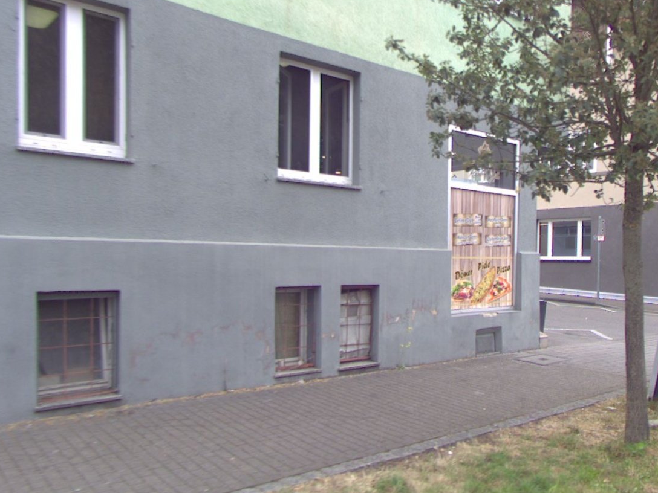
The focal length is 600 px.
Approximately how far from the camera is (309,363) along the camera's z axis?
7.30 m

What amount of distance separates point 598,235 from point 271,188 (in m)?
17.3

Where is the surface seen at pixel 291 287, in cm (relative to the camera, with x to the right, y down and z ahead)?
(-45, 49, 742)

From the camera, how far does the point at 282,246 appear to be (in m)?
7.03

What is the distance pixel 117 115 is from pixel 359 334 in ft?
12.7

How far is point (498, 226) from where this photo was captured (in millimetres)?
9633

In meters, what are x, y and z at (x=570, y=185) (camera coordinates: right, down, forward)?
(2.00, -0.48, 4.88)

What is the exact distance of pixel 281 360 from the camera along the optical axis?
284 inches

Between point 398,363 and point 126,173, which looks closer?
point 126,173

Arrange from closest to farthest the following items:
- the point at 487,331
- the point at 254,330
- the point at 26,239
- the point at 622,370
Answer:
1. the point at 26,239
2. the point at 254,330
3. the point at 622,370
4. the point at 487,331

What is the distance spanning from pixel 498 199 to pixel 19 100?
6.84 m

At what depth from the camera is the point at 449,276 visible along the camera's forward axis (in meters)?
8.68

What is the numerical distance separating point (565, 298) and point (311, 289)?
54.4ft

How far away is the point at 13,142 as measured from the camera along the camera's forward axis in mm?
5444

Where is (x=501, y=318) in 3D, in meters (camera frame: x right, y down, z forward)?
(2.76, 1.10, 9.43)

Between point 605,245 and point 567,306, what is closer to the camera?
point 567,306

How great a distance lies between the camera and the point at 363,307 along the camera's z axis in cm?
790

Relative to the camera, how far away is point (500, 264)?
31.6ft

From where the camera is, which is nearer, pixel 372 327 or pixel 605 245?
pixel 372 327

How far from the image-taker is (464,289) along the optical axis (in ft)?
30.0

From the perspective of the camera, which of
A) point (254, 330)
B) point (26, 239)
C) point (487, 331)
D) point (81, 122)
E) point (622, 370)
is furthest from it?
point (487, 331)

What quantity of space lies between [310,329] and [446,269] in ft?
7.71

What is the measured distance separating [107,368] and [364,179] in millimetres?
3799
